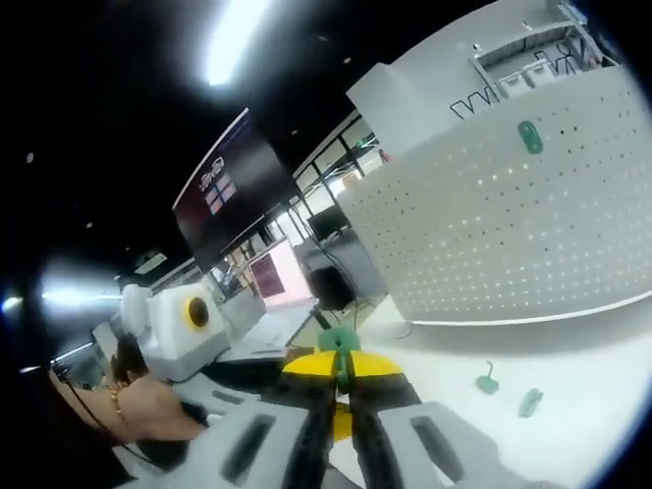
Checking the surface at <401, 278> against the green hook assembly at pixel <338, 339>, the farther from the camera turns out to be the surface at <401, 278>.
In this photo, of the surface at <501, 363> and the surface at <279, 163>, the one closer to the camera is the surface at <501, 363>.
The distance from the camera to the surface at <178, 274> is 530.8 cm.
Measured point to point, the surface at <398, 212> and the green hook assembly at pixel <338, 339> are 30.4 cm apart.
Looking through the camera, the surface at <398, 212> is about 38.3 cm away.
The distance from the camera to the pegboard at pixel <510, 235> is 25.2 cm.
